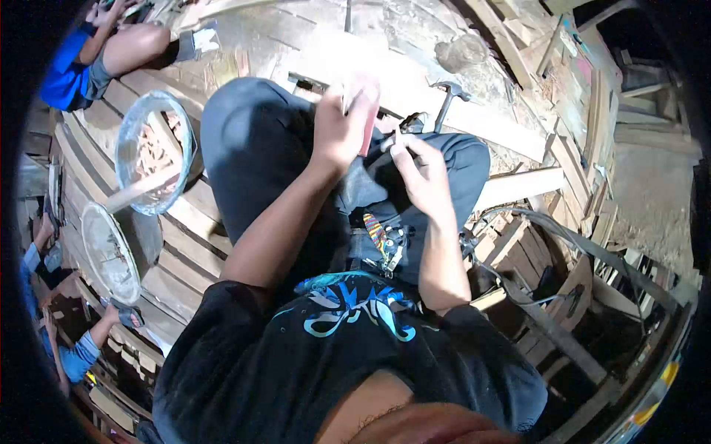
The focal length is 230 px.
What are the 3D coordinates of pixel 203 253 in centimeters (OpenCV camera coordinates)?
(-47.8, 10.5, 54.7)

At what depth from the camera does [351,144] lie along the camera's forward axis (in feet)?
0.814

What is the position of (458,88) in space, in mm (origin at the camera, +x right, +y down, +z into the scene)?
(286, -392, 562)

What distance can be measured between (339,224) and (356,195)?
8.0 centimetres

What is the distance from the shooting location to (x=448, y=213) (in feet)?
1.005

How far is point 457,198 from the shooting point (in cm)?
43.1

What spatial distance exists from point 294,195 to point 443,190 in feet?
0.634

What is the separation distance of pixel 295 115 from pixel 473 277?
81.2cm

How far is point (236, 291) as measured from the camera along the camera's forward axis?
25.3 centimetres

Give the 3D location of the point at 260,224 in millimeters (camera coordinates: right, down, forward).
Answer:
(-138, 9, 282)

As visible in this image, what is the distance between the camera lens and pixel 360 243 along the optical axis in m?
0.417

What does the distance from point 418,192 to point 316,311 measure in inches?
7.74

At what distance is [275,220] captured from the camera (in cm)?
27.6

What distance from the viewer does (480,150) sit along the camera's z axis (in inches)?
16.73

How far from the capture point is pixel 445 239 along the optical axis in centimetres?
31.6

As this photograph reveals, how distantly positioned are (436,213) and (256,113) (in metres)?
0.266

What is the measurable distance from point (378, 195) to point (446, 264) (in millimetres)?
211

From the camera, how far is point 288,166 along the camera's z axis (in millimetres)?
269
